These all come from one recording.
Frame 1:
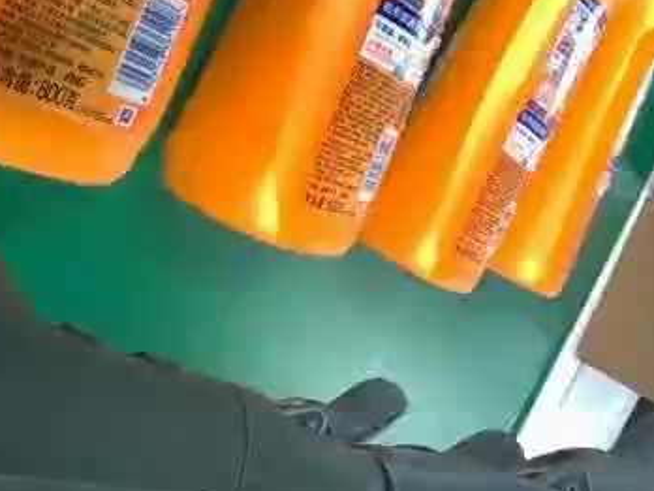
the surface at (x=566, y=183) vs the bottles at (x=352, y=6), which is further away surface at (x=566, y=183)
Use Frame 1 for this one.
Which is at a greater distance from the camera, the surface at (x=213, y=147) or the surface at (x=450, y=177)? surface at (x=450, y=177)
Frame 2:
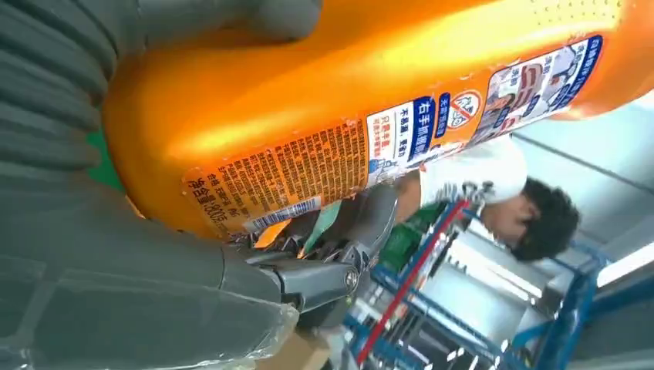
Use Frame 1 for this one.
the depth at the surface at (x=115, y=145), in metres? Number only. 0.253
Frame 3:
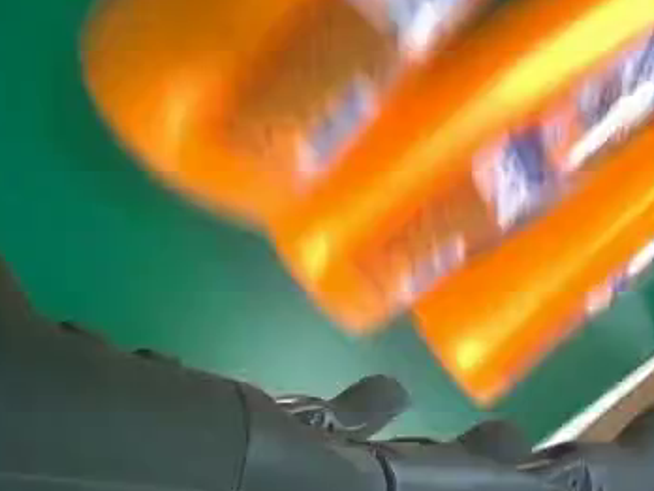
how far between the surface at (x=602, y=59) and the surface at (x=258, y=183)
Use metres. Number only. 0.146
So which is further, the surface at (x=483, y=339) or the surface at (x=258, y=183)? surface at (x=483, y=339)
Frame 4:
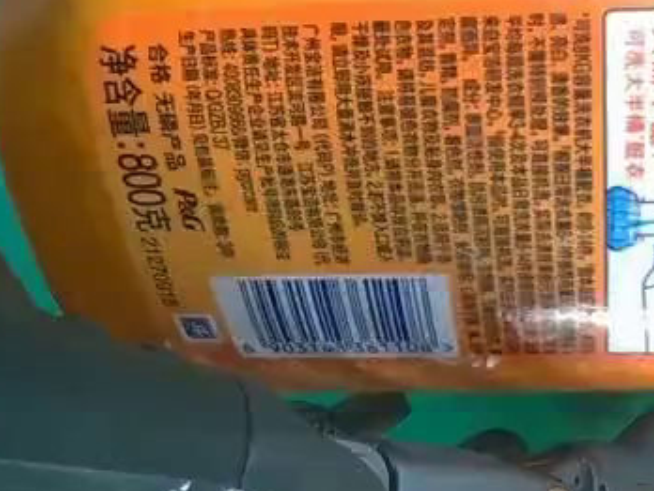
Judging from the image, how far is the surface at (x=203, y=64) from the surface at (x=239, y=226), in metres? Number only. 0.021
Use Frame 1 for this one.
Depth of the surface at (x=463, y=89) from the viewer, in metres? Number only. 0.418
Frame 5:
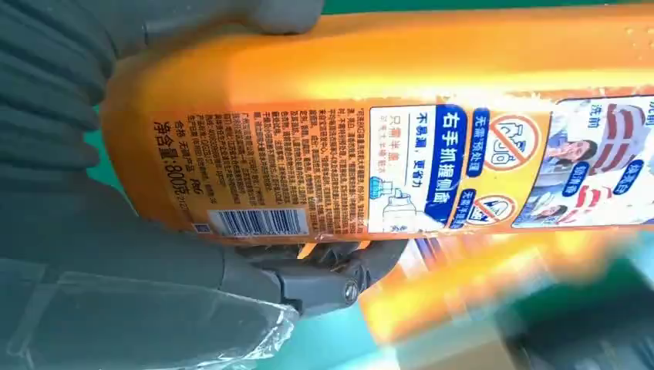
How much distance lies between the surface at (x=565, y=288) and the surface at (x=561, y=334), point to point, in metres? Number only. 0.102
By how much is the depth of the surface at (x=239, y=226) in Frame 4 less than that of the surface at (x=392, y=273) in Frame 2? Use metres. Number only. 2.548
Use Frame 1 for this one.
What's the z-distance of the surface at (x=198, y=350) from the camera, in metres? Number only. 0.439
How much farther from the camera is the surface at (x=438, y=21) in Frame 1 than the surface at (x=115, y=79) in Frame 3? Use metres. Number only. 0.083
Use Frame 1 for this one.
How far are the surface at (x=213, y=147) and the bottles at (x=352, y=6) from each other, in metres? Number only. 0.075
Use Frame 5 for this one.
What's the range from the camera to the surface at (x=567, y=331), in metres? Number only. 0.547
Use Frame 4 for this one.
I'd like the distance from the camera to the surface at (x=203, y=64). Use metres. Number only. 0.097
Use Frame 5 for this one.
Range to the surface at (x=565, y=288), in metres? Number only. 0.507
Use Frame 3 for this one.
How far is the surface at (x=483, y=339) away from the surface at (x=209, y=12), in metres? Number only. 0.247
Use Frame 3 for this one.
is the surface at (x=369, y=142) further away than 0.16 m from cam Yes.
